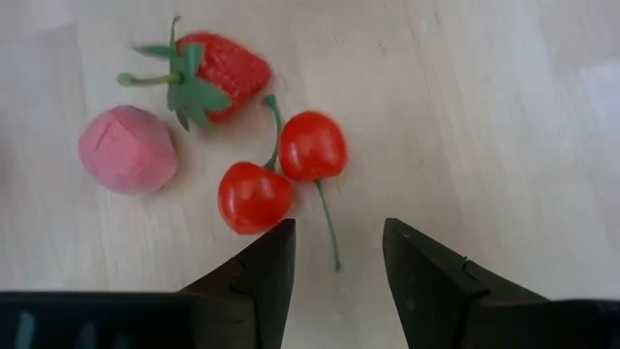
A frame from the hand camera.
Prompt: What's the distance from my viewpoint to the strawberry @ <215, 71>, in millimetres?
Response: ~102 mm

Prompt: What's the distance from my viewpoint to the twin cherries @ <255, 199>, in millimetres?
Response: ~103 mm

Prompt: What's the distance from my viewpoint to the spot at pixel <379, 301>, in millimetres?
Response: ~114 mm

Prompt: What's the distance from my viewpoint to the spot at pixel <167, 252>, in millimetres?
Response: ~122 mm

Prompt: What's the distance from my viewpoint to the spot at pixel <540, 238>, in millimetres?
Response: ~112 mm

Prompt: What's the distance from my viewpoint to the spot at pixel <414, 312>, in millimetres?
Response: ~80 mm

